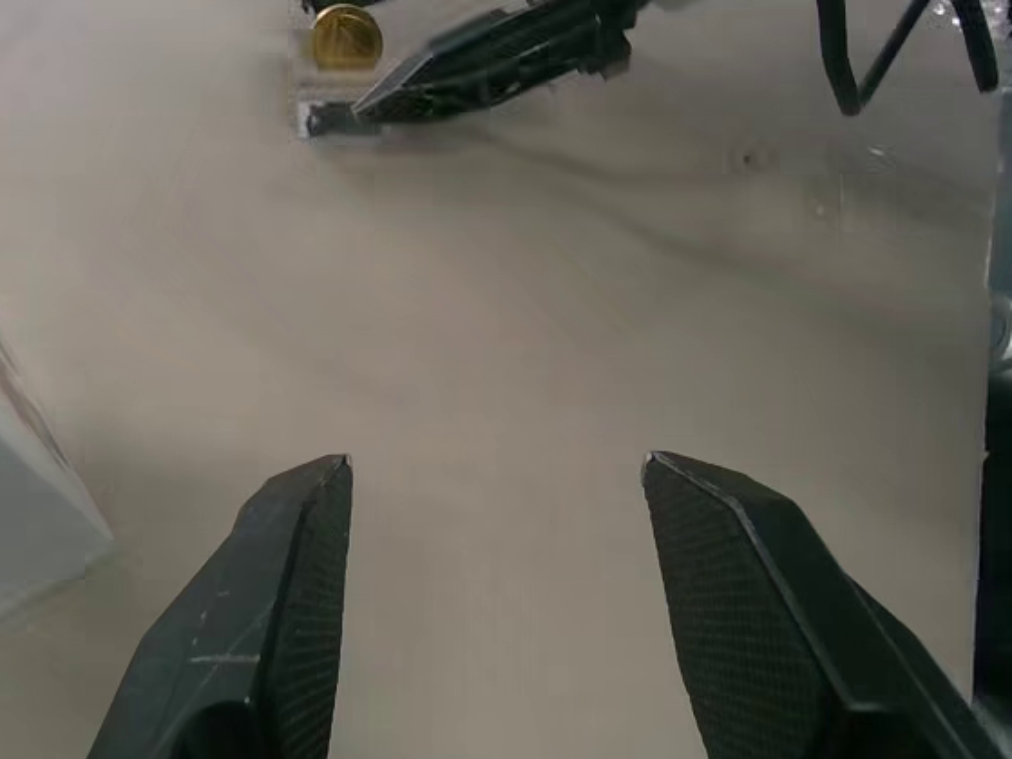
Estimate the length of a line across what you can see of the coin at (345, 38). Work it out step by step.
Actual size: about 2.2 cm
Endpoints: (310, 38), (382, 38)
Size in the image = 382 - 310 = 72 px
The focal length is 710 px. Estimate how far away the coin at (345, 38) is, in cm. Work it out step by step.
Distance = focal length * actual size / size in the image = 710 * 2.2 / 72 = 21.7 cm
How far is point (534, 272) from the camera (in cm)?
22.0
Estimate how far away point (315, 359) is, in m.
0.196
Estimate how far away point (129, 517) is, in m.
0.168
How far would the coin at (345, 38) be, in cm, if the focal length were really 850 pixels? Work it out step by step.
Distance = focal length * actual size / size in the image = 850 * 2.2 / 72 = 26.0 cm
